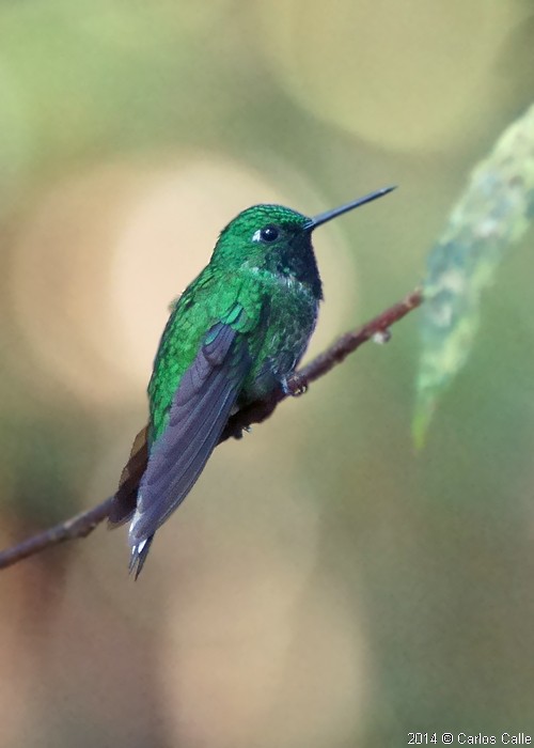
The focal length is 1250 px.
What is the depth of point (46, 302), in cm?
34.2
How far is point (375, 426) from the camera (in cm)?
34.4
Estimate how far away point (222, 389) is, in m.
0.23
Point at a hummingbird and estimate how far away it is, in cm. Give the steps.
Location: (221, 357)
Edge pixels: (131, 569), (388, 187)
Size in pixels = sqrt((388 - 131)^2 + (569 - 187)^2) = 460 px
Physical size ≈ 8.9 cm
Distance = focal length * physical size / size in pixels = 1250 * 8.9 / 460 = 24.2 cm
